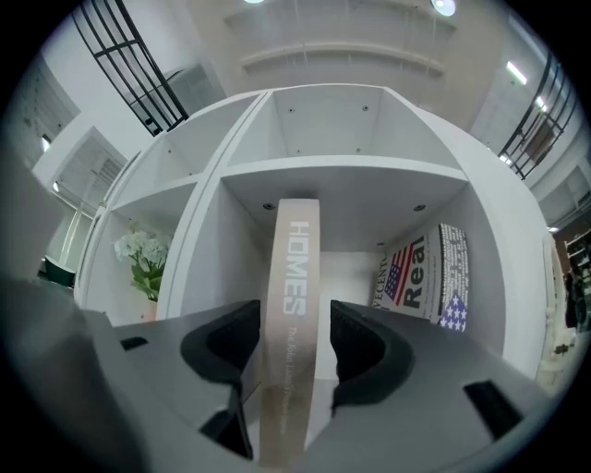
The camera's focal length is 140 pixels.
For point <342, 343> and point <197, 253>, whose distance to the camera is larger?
Point <197, 253>.

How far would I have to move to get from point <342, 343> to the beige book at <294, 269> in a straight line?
5.8 centimetres.

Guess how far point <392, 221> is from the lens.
16.6 centimetres.

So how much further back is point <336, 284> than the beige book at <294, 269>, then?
18.3 centimetres.

